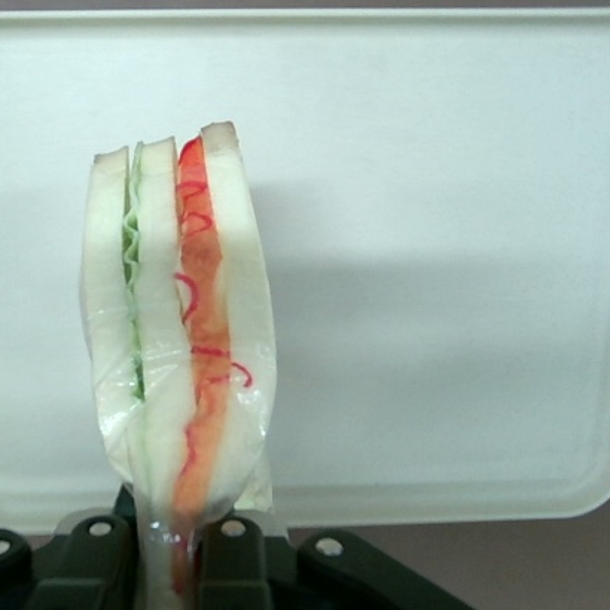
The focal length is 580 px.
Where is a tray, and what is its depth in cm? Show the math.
Location: (461, 232)
Edge pixels: (287, 10), (293, 525)
Apparent span = √((293 - 287)² + (525 - 10)²) = 515 px
True span ≈ 27.3 cm
Distance from the camera = focal length × true span / apparent span = 580 × 27.3 / 515 = 30.7 cm
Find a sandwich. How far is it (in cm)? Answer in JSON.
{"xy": [180, 336], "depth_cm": 13.7}
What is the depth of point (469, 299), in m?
0.305
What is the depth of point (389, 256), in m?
0.298
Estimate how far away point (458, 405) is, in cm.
31.9
